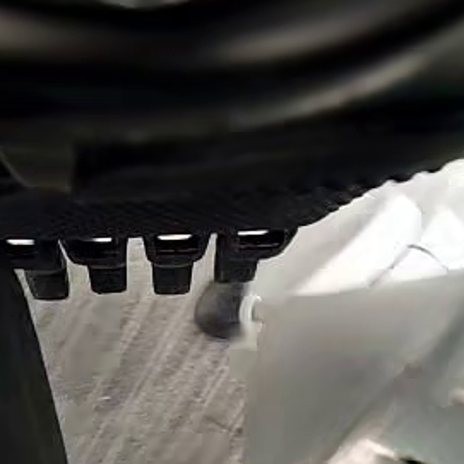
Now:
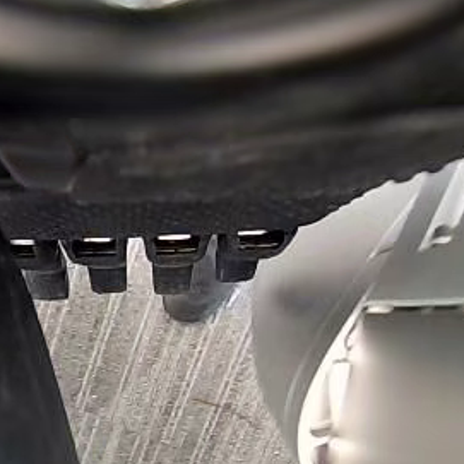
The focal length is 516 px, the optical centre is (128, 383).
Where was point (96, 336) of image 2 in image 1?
[119, 337]
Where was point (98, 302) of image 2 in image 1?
[125, 305]
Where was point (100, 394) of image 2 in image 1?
[112, 396]
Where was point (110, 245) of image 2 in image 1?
on the gripper
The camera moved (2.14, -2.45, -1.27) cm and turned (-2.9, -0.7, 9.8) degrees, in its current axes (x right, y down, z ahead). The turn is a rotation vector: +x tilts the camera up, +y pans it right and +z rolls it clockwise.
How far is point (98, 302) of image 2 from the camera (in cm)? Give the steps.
In image 1: (125, 305)
Lens distortion: small
Corrected for the turn = (125, 305) rotated by (2.9, 0.7, -9.8) degrees = (116, 279)
Disparity in y = 279 − 302 = -23 px
Pixels from centre = 279 − 383 = -104 px
Depth = (focal length × move down − pixels from centre × move ahead) ÷ disparity = (516 × (-2.45) − (-104) × (-1.27)) ÷ (-23) = (-1264.2 − 132.08) ÷ (-23) = -1396.28 ÷ (-23) = 60.7 cm
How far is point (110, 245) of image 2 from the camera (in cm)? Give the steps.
In image 1: it moves with the camera, so can't triangulate
Depth ≈ 11.2 cm
